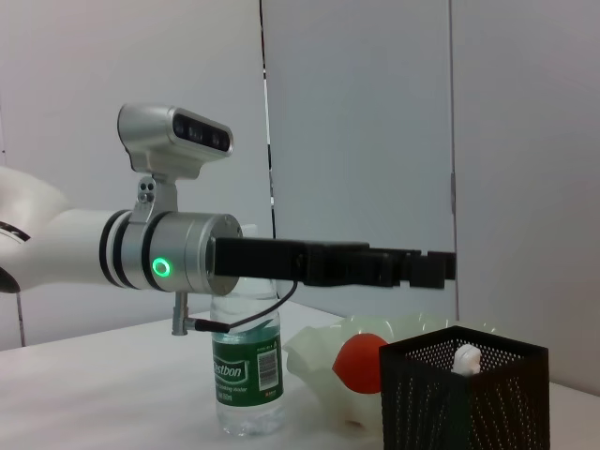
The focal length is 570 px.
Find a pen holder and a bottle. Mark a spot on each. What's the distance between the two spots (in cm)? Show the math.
Pen holder: at (436, 408), depth ≈ 31.8 cm
Bottle: at (247, 353), depth ≈ 47.3 cm
Offset in the image plane ≈ 12.2 cm
Depth offset = 47.3 − 31.8 = 15.5 cm
Straight-line distance = √(offset in the image plane² + depth offset²) = √(12.2² + 15.5²) = 19.7 cm
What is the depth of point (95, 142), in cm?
85.6
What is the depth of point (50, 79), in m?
0.82
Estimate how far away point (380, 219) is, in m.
0.78
